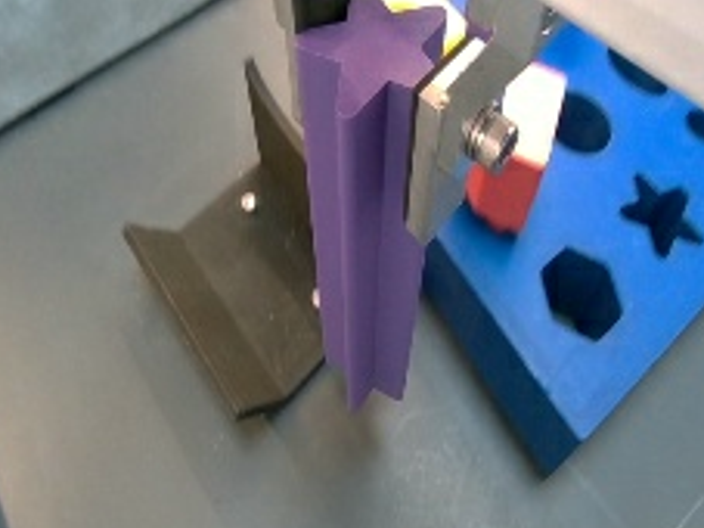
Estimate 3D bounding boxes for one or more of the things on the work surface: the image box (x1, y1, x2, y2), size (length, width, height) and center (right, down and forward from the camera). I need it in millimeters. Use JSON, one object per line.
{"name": "black metal bracket", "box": [124, 62, 323, 416], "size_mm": [116, 105, 56], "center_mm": [-59, -6, 292]}

